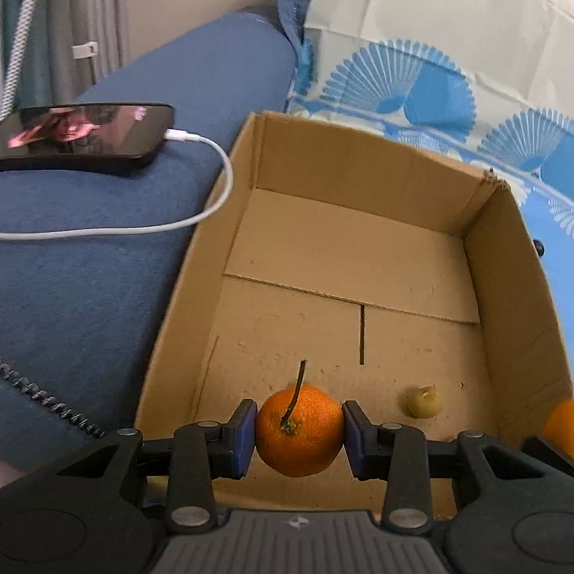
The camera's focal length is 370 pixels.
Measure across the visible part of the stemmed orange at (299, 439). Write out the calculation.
True size ≈ 3.4 cm
Edge pixels: (299, 387), (299, 478)
Size in the image = 478 - 387 = 91 px
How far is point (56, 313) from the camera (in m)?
0.16
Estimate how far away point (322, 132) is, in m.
0.34
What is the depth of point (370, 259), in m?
0.38
